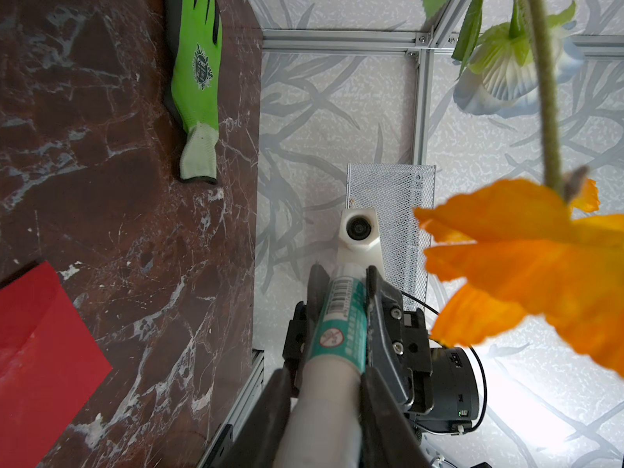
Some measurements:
Q1. Where along the depth axis is the spot at (176,373), counting from the camera?
A1. 334 millimetres

Q2. Estimate the real-world distance between the spot at (68,287) and the spot at (250,335).
A2. 454 millimetres

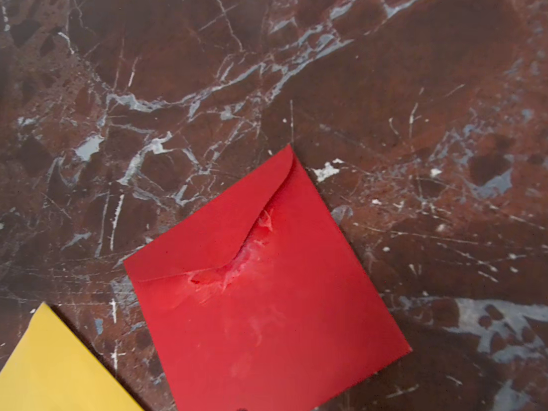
Q3. Where along the depth axis is the spot at (520,311), counting from the camera?
A3. 130 millimetres

Q4. Estimate the real-world distance between the spot at (228,303) and the spot at (54,104).
A4. 191 millimetres

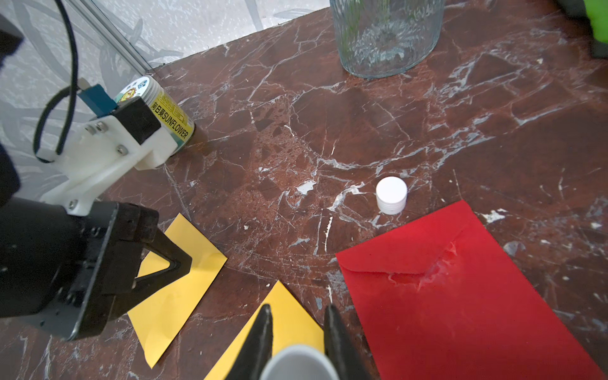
Q5. Where along the depth axis is the spot at (330,206), counting from the camera?
A5. 212 millimetres

Q6. Estimate the real-world distance between the spot at (210,230) and the spot at (330,206).
A6. 144 millimetres

